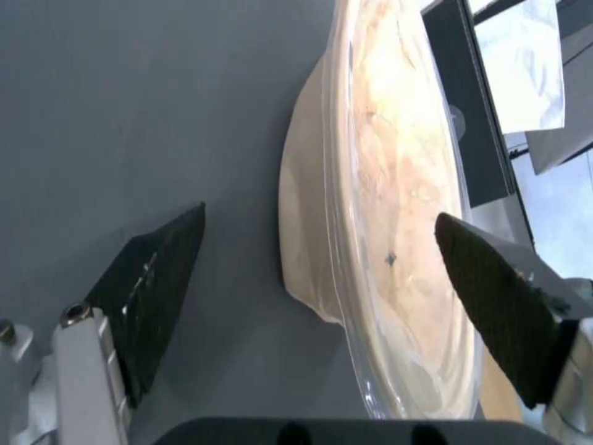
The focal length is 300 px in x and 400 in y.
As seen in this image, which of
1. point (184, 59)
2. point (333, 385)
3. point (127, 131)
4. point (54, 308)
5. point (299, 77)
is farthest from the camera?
point (299, 77)

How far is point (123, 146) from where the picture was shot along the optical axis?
0.11 meters

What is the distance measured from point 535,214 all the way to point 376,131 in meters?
2.67

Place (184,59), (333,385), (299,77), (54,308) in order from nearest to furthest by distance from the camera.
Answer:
(54,308), (184,59), (333,385), (299,77)

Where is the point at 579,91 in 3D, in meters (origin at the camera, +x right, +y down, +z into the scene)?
(1.160, -0.405, 1.210)

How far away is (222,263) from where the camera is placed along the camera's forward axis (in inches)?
5.16

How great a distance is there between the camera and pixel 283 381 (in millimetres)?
145

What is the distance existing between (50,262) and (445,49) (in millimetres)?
386

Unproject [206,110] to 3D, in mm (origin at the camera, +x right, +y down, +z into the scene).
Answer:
(-41, -40, 140)

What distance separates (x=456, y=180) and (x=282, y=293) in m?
0.14

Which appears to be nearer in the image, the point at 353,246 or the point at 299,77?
the point at 353,246

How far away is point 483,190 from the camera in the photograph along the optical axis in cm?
38.6

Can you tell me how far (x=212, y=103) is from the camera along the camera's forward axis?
14.3 centimetres

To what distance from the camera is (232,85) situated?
155 millimetres

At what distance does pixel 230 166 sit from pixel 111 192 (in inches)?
2.15

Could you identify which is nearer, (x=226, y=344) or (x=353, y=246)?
(x=353, y=246)

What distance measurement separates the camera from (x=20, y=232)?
8.3cm

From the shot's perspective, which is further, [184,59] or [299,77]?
[299,77]

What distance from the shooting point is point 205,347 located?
11.8 cm

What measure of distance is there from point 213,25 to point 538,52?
388 mm

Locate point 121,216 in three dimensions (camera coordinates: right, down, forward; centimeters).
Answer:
(-5.9, -0.2, 10.3)

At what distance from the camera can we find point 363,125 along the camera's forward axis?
0.657 ft

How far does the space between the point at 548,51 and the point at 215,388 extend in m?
0.44
